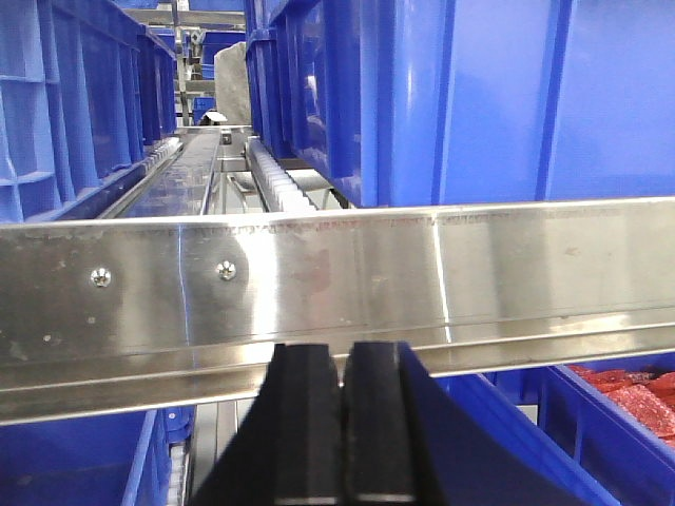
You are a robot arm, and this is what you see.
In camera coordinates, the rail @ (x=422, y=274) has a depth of 28.0 cm.
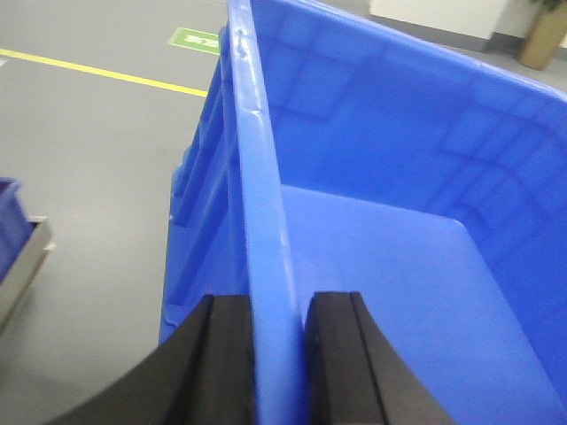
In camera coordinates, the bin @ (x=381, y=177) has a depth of 38.5 cm.
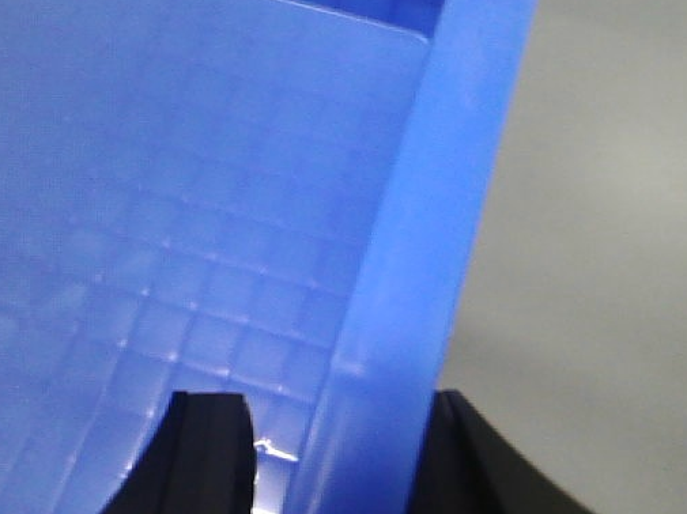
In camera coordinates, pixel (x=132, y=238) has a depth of 26.3 cm.
